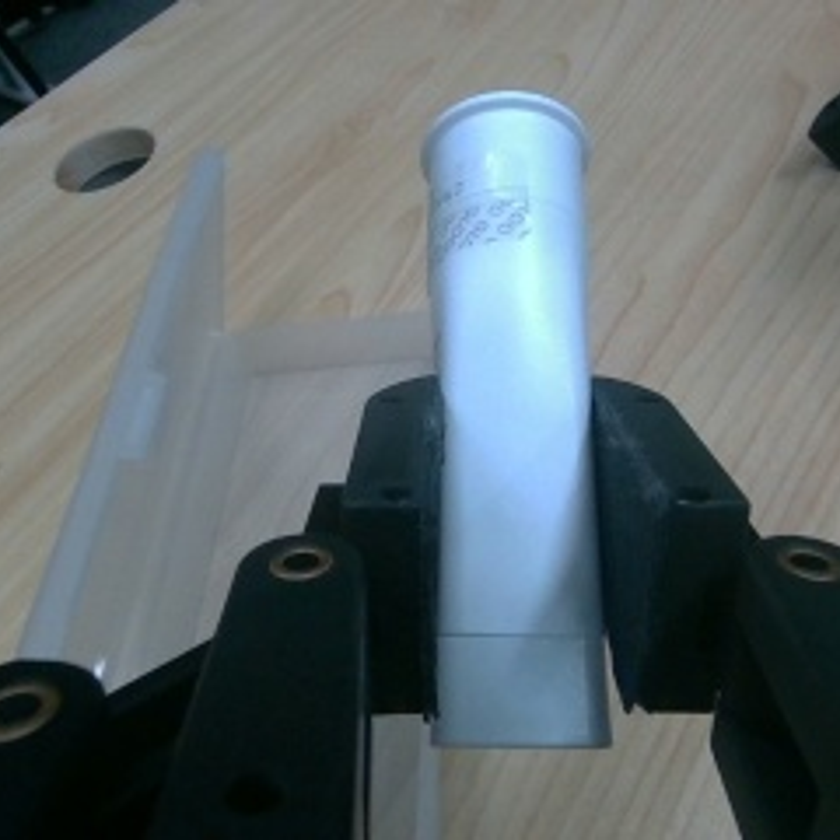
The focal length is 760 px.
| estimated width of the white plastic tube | 2 cm |
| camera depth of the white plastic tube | 9 cm |
